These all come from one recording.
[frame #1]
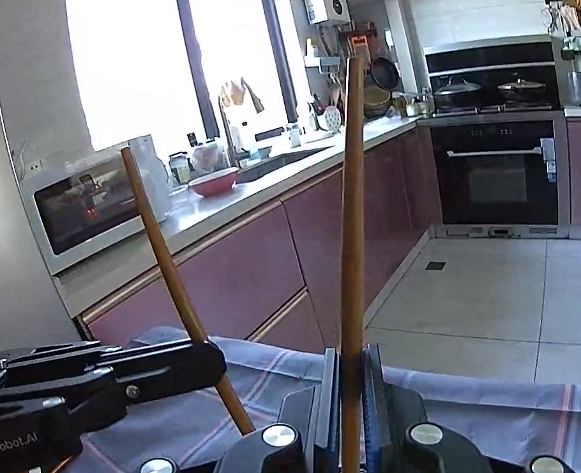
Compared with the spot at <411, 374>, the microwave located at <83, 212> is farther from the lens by 21 inches.
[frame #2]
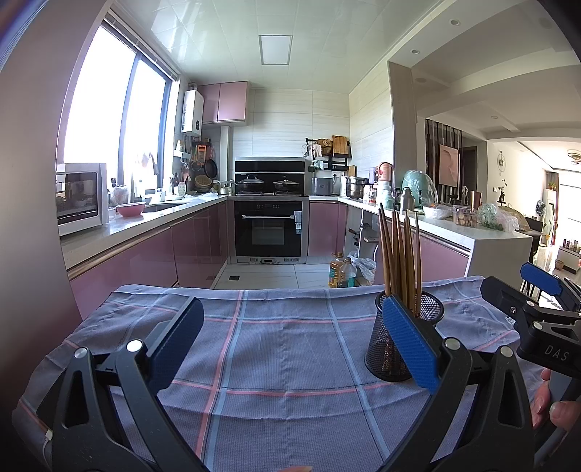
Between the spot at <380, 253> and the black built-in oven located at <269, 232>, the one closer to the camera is the spot at <380, 253>.
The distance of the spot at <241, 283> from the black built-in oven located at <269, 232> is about 27 inches.
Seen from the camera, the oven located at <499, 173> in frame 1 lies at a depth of 79 inches.
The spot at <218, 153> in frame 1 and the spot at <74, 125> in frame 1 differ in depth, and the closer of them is the spot at <74, 125> in frame 1.
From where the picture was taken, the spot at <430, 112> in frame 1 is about 94 inches away.
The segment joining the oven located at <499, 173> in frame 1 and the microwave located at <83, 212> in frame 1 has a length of 81 inches.
